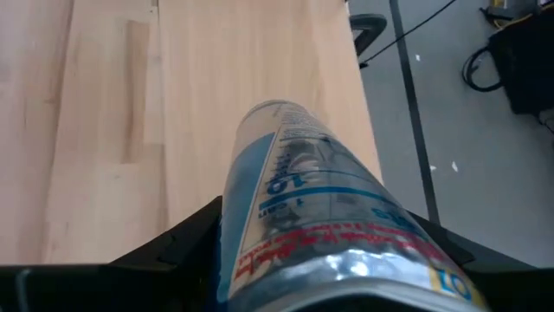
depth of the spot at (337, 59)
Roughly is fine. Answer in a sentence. It's roughly 292 mm from the lens.
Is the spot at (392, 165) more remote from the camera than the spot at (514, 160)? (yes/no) no
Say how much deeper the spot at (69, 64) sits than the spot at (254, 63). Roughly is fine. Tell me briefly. About 87 mm further away.
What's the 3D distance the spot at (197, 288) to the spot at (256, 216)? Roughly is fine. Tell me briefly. roughly 24 mm
